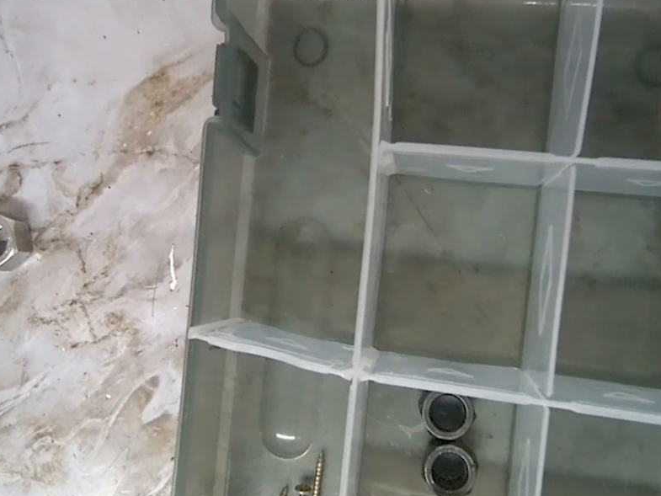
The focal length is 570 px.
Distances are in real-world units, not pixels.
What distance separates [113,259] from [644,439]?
242mm

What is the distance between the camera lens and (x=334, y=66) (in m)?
0.252

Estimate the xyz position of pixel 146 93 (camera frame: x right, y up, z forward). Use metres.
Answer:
(-0.085, 0.066, 0.267)

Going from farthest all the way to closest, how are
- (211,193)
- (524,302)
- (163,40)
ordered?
(163,40) > (524,302) > (211,193)

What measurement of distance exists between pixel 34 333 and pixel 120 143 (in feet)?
0.312

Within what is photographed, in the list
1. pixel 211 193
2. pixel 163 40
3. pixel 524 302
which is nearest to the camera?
pixel 211 193

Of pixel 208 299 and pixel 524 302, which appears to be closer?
pixel 208 299

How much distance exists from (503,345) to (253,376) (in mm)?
110

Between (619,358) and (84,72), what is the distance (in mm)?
265

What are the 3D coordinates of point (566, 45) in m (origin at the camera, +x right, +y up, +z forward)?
(0.089, 0.071, 0.220)

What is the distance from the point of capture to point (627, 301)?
0.230m

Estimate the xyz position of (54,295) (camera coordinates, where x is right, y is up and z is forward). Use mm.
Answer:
(-132, -22, 271)

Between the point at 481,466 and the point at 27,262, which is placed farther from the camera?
the point at 27,262

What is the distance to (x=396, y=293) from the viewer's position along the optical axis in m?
0.245

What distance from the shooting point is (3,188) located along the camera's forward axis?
0.277 m

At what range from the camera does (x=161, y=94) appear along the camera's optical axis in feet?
0.872

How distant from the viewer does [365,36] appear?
251 millimetres

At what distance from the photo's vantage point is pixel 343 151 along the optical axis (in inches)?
9.87

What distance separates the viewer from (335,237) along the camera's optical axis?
9.85 inches

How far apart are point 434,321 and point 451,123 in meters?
0.079

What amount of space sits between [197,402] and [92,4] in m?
0.181

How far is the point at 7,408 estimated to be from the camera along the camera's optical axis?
27.3cm

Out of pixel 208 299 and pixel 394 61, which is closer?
pixel 208 299
